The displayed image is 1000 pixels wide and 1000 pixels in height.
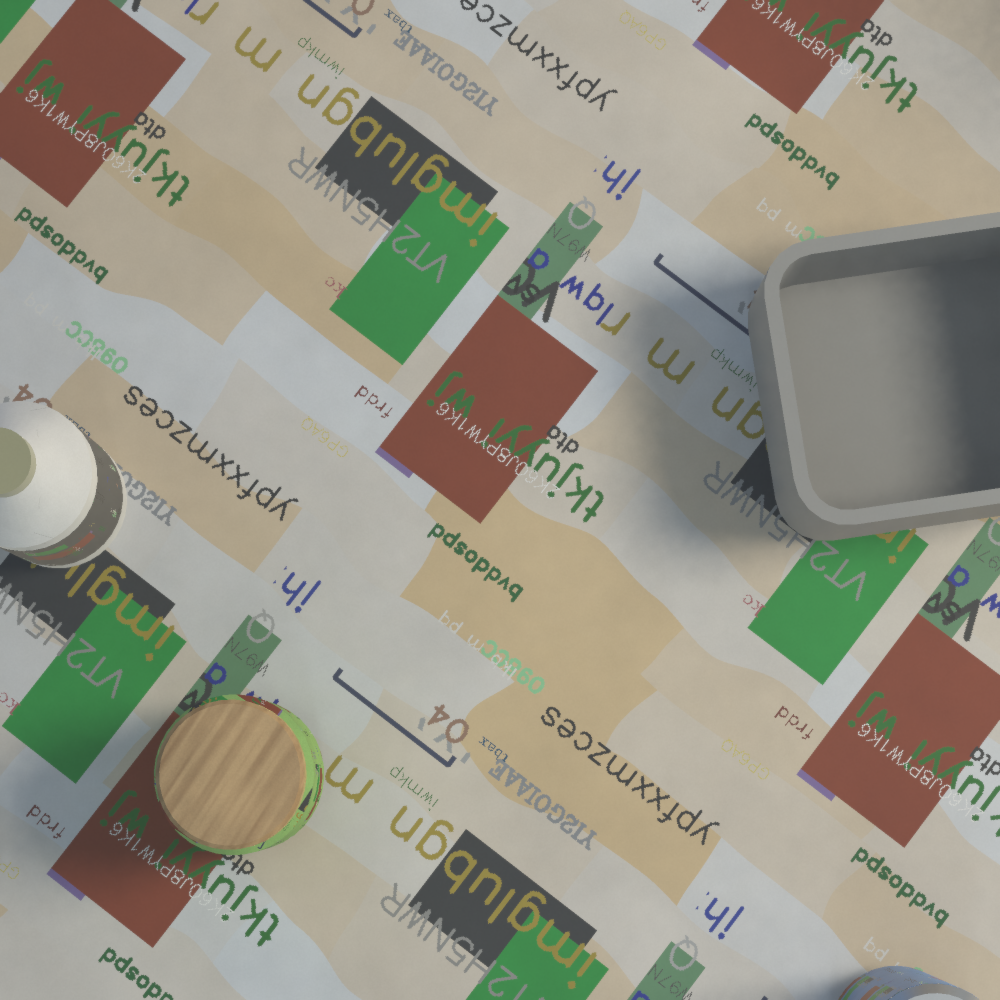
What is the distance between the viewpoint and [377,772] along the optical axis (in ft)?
4.280

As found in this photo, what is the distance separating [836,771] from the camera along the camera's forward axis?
4.282ft

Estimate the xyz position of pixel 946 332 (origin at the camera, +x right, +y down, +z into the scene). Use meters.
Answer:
(0.227, -0.085, 1.326)

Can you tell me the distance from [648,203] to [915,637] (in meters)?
0.259

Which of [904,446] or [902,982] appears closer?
[902,982]

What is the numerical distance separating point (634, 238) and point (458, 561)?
18.9 cm

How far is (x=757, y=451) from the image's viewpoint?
132.2cm

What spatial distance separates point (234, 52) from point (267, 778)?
1.270 feet

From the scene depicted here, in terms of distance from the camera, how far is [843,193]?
1.337 metres

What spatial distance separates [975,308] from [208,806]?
46.4 cm

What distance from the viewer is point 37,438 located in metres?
1.181

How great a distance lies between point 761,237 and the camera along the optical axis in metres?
1.334

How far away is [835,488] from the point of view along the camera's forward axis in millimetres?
1317

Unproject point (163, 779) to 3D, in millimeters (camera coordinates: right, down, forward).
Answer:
(-156, 129, 1204)

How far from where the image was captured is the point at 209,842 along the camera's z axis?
3.940 ft

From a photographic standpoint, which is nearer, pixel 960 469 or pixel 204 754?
pixel 204 754

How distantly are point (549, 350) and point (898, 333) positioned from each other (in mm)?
178

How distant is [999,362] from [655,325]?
17.6 centimetres

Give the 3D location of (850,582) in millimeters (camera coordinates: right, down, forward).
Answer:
(177, 42, 1315)

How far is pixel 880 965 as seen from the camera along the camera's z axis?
1.295 m
